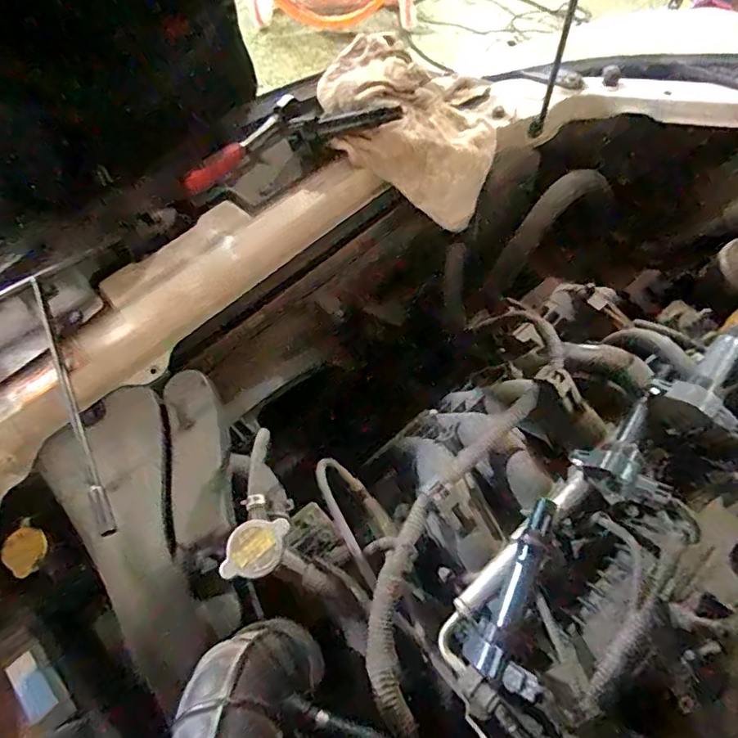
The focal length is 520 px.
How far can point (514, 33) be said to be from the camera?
1799 millimetres

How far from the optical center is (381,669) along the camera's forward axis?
40.7cm

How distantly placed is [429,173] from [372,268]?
0.131m

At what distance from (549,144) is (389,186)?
9.26 inches

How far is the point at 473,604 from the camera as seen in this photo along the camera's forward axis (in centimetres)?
41.6

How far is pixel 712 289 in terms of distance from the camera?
26.91 inches

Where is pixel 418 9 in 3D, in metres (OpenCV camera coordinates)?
(0.171, -1.241, 1.808)

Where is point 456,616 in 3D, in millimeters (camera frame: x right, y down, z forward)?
(70, 196, 415)

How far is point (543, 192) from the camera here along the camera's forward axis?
70.5 centimetres

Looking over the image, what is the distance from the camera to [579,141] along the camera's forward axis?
0.682 m

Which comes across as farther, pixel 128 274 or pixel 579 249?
pixel 579 249

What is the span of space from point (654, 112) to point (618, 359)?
344mm

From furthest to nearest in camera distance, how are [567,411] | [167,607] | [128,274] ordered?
[128,274] > [567,411] > [167,607]

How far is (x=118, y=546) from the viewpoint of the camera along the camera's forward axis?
1.504ft

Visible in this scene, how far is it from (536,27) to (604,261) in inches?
59.02

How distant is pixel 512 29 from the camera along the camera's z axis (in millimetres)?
1808

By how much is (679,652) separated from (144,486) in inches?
18.38

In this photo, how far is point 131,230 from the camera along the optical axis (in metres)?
0.597

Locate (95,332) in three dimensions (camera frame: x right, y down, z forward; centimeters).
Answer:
(-28.4, -3.8, 54.3)

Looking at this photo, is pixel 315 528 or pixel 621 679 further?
pixel 315 528

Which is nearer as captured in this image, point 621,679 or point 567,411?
point 621,679

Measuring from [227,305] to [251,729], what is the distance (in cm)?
40.8

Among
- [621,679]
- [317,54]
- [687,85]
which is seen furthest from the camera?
[317,54]
